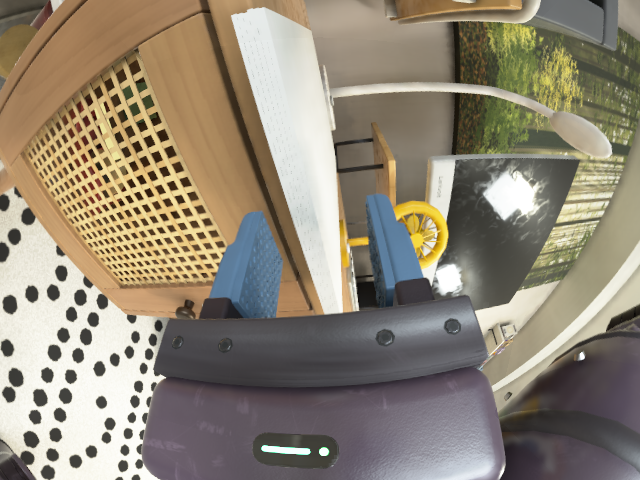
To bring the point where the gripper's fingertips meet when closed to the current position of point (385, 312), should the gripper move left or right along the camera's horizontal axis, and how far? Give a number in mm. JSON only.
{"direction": "right", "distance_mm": 17}

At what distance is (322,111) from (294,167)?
186 mm

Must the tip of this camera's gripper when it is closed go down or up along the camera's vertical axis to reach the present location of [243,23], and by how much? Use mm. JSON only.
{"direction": "up", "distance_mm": 70}

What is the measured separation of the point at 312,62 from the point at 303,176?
0.605 feet

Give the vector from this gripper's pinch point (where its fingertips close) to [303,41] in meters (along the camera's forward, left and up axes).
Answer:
(0.030, 0.013, 0.153)

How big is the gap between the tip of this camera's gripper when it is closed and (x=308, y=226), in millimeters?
7

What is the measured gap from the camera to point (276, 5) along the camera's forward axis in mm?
129

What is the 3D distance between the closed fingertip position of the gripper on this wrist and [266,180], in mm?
51

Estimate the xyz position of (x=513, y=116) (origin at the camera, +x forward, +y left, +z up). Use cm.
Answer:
(55.7, -58.0, 37.0)

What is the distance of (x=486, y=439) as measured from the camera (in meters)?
0.035

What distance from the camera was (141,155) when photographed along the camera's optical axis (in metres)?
0.142

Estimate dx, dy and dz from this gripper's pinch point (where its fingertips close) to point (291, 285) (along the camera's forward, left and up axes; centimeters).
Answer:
(9.6, 2.5, -4.5)

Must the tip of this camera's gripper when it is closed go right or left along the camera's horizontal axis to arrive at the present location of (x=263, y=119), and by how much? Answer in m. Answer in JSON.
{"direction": "left", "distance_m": 0.022}

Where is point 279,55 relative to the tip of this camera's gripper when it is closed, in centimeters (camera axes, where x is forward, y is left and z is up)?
(-5.3, 1.5, 6.4)

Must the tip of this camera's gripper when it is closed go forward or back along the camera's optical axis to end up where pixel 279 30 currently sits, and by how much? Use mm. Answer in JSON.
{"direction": "back", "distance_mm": 50}

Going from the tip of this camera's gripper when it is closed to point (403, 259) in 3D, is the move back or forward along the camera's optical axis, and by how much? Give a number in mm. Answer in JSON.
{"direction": "back", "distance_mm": 48}

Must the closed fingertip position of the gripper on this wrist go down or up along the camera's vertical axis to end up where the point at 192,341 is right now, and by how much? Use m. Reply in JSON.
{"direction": "down", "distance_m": 0.035}

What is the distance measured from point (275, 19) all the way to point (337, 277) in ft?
0.570

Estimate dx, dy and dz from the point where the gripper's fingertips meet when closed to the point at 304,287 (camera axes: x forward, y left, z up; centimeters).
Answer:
(11.6, 1.5, -5.0)

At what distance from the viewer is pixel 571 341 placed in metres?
1.267
